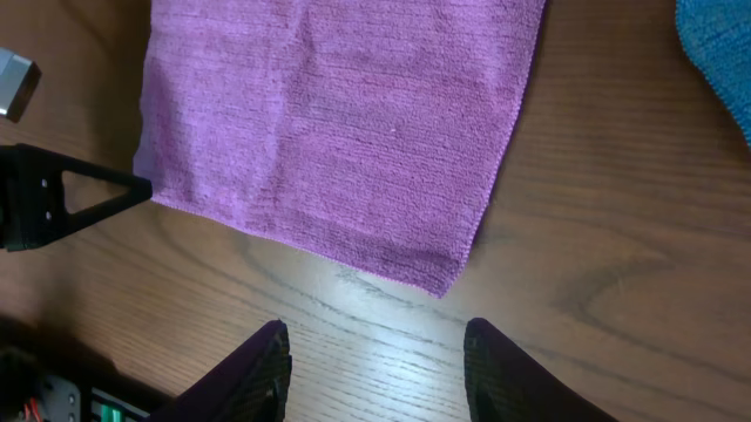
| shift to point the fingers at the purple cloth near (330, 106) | left by 0.03 m, up by 0.03 m |
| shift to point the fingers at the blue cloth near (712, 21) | right by 0.16 m, up by 0.08 m |
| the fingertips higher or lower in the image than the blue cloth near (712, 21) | lower |
